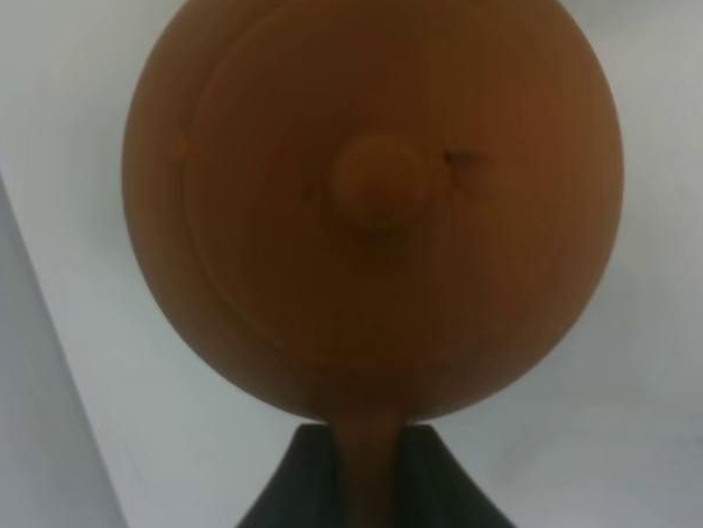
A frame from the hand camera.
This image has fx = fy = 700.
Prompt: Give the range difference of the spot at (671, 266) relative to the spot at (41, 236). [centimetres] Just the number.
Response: -6.5

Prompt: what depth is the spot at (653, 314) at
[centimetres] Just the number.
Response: 21.1

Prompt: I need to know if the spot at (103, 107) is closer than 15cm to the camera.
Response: no

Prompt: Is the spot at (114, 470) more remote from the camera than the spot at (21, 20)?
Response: yes

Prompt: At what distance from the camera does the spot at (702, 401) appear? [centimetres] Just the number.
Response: 21.6

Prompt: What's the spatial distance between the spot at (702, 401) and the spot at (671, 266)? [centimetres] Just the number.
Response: 4.6

